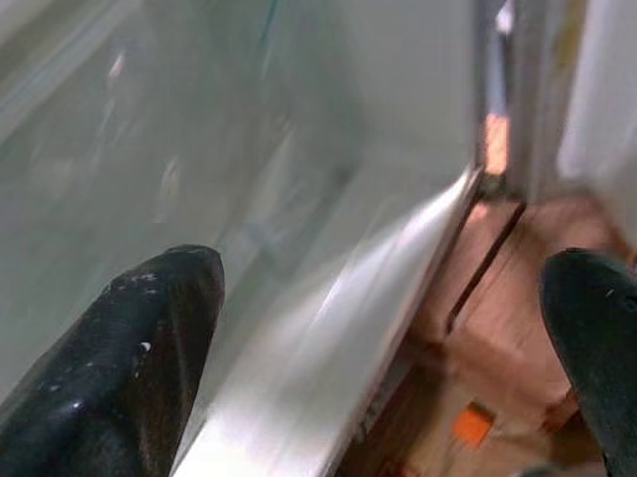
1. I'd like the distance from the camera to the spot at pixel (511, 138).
It's about 33.4 centimetres away.
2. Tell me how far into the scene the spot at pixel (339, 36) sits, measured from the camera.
Depth: 31.6 centimetres.
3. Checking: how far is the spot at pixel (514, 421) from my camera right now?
The depth is 49.0 centimetres.
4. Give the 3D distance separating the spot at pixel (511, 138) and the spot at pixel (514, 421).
I'd say 30.4 centimetres.
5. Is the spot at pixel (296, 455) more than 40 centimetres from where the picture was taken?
No
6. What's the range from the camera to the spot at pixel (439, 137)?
Around 35.4 centimetres.
